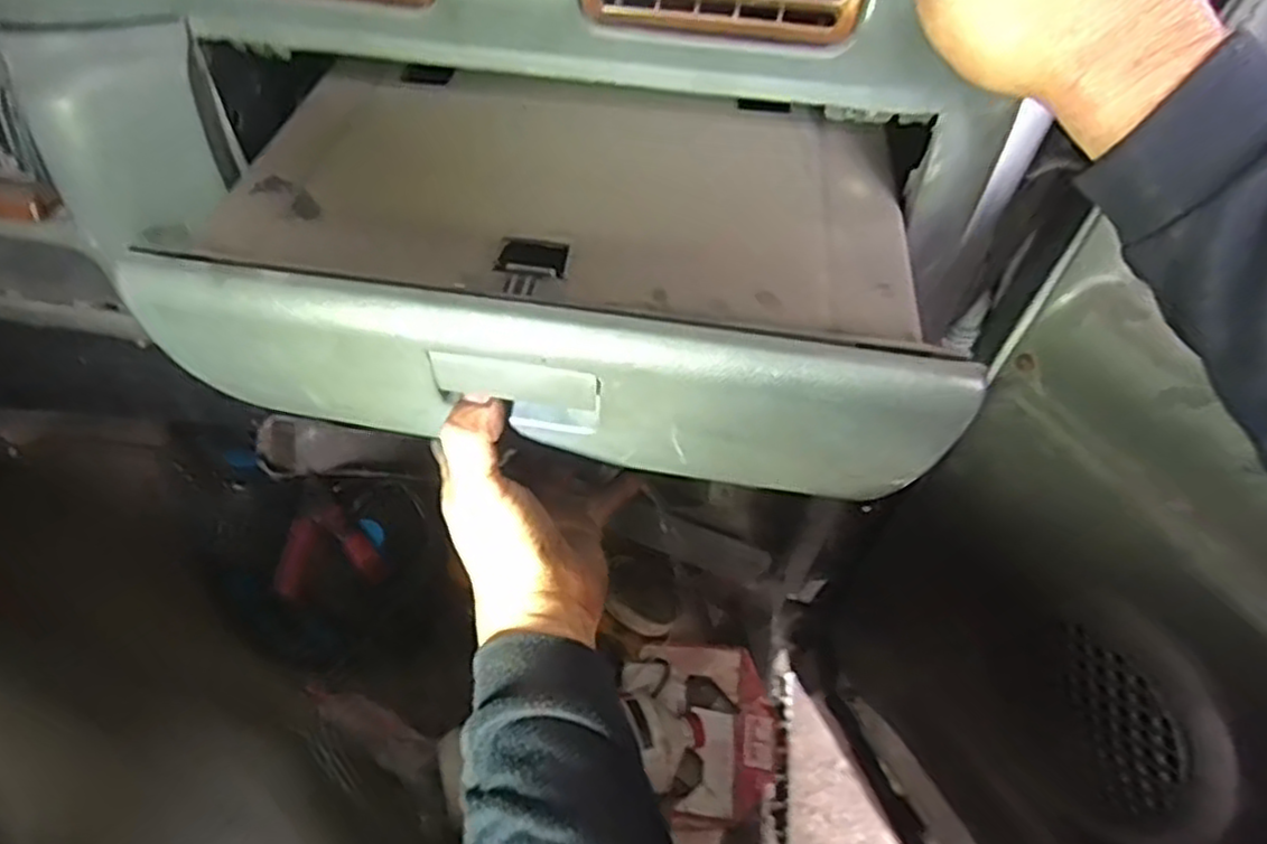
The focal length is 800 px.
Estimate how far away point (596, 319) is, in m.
0.340
